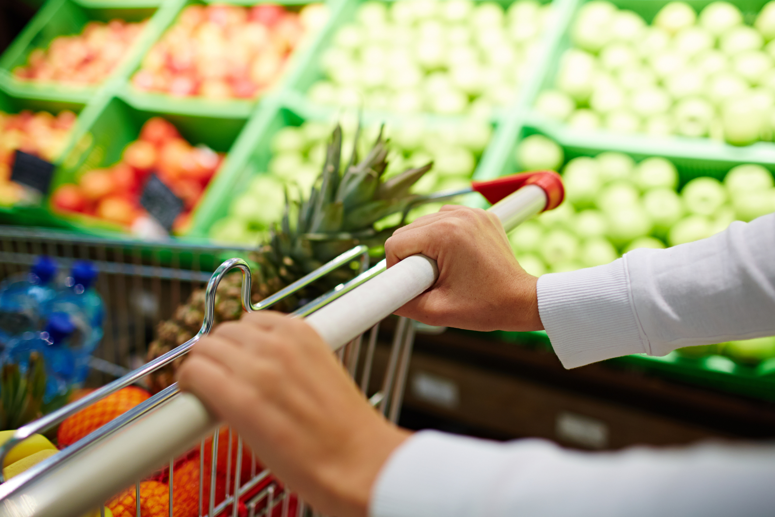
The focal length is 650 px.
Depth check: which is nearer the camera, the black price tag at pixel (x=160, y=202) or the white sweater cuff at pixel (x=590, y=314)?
white sweater cuff
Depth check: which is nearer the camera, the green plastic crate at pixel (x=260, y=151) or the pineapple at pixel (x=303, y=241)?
pineapple
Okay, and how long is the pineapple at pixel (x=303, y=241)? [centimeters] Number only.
31.6
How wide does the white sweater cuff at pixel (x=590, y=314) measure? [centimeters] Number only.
8.6
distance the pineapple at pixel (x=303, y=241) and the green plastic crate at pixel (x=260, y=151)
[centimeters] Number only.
56.8
